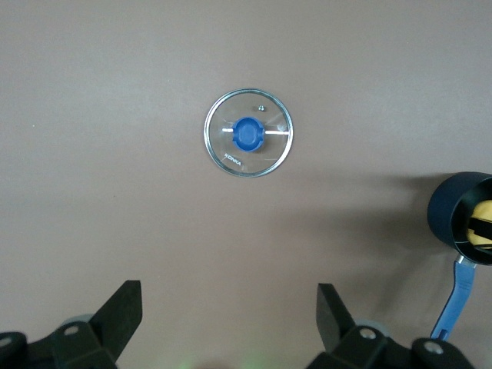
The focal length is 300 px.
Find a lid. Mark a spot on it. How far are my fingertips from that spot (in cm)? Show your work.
Where the fingertips would meet: pixel (229, 300), depth: about 16.4 cm
Lid: pixel (248, 131), depth: about 52.8 cm
Ahead = object depth - fingertip depth = 52.8 - 16.4 = 36.4 cm
Right of the fingertips: about 1.1 cm
Down from the fingertips: about -16.3 cm
Total distance = sqrt(ahead^2 + right^2 + down^2) = sqrt(36.4^2 + 1.1^2 + (-16.3)^2) = 39.9 cm
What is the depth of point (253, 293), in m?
0.649
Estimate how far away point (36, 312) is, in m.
0.659
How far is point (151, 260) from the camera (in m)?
0.636
